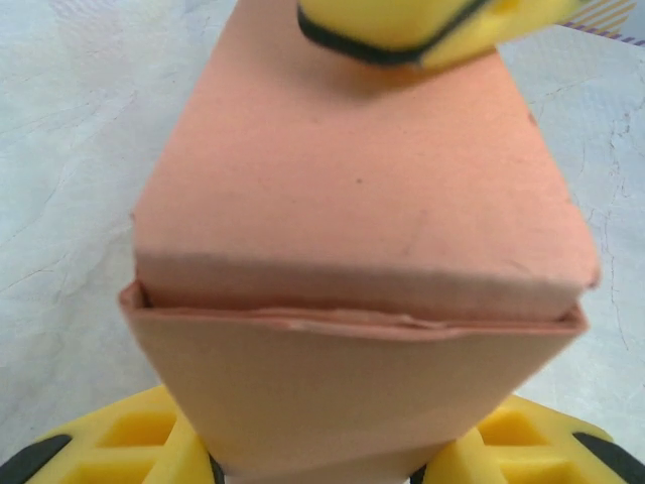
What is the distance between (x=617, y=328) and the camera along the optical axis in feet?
0.509

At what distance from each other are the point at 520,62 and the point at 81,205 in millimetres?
337

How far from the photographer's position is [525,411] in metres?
0.068

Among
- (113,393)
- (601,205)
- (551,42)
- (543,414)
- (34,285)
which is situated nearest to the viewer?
(543,414)

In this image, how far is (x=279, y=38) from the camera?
5.8 cm

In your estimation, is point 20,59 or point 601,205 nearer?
point 601,205

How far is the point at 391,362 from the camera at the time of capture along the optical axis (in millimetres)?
42

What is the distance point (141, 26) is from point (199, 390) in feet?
1.101

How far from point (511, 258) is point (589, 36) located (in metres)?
0.465

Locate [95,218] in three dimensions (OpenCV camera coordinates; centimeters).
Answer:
(-9.5, -1.1, 16.9)

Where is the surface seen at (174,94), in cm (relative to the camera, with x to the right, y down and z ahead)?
(-8.7, -9.1, 24.1)

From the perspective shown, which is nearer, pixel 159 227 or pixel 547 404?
pixel 159 227

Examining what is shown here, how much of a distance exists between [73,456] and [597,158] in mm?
284

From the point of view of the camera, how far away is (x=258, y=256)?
36mm

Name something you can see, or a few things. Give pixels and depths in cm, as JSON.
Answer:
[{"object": "paper box", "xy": [352, 202], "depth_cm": 4.0}]

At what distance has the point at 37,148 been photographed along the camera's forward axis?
0.195m

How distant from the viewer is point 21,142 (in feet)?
0.647

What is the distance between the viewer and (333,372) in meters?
0.044
